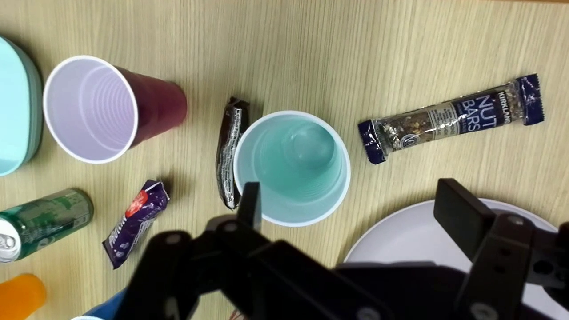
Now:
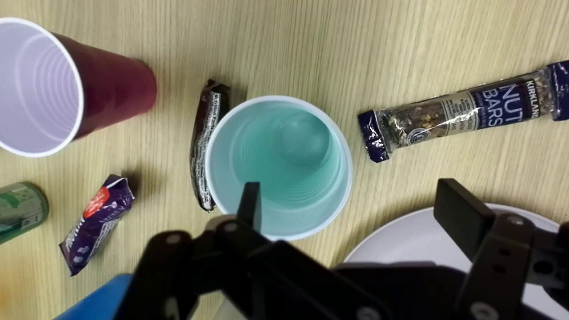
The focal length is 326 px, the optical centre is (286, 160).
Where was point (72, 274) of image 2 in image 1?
[114, 267]
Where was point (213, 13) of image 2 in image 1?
[234, 42]
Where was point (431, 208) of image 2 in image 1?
[425, 203]
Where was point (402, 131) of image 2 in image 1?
[395, 137]
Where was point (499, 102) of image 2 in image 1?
[476, 110]
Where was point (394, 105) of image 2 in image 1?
[389, 115]
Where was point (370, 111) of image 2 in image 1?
[369, 120]
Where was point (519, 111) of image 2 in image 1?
[493, 118]
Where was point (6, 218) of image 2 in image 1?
[62, 218]
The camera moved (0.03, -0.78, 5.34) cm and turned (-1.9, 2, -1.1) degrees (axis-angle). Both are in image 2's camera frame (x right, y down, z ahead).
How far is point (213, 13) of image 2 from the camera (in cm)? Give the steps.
Same point in image 1: (234, 42)
Lens distortion: small
With the camera's turn undone = (234, 42) rotated by (1.9, -2, 1.1) degrees = (224, 28)
Parallax in y = 28 - 13 = 15 px
Pixels from centre = 28 - 160 = -132 px
Depth = (focal length * move down - pixels from centre * move ahead) / parallax = (326 * (-0.78) - (-132) * 5.34) / 15 = (-254.28 - (-704.88)) / 15 = 450.6 / 15 = 30.0 cm
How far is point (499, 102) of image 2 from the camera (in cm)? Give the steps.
Same point in image 1: (476, 110)
Lens distortion: small
With the camera's turn undone = (476, 110) rotated by (1.9, -2, 1.1) degrees = (463, 103)
Parallax in x = 463 - 499 = -36 px
Pixels from centre = 463 - 286 = 177 px
Depth = (focal length * move right - pixels from centre * move ahead) / parallax = (326 * 0.03 - 177 * 5.34) / (-36) = (9.78 - 945.18) / (-36) = -935.4 / (-36) = 26.0 cm
